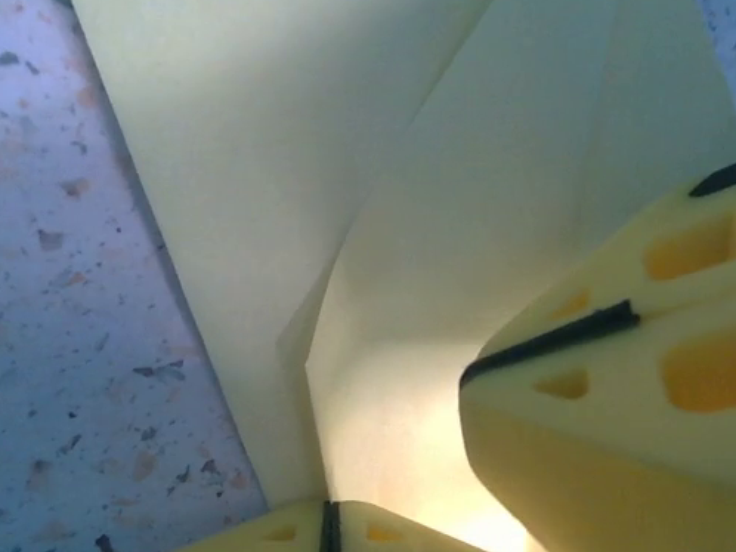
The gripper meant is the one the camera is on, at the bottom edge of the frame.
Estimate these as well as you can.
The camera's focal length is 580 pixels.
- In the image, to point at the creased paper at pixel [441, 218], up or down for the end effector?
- Up
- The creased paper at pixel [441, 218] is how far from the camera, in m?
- 0.094m
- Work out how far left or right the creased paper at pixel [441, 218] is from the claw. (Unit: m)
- Right by 0.018m
